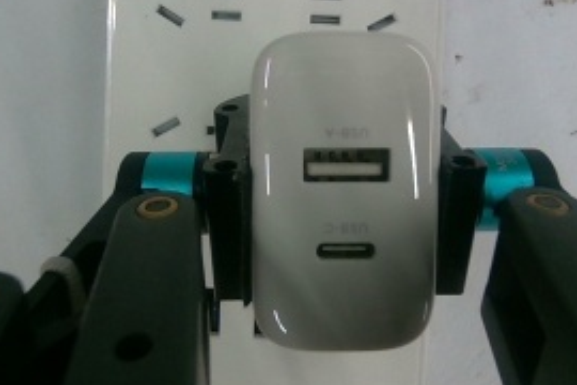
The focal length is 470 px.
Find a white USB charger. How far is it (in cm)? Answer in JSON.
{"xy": [340, 223], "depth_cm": 8.7}
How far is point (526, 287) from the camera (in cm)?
6.8
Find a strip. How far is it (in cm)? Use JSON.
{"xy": [157, 39], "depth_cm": 11.9}
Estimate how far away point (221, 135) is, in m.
0.116
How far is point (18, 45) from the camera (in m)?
0.148
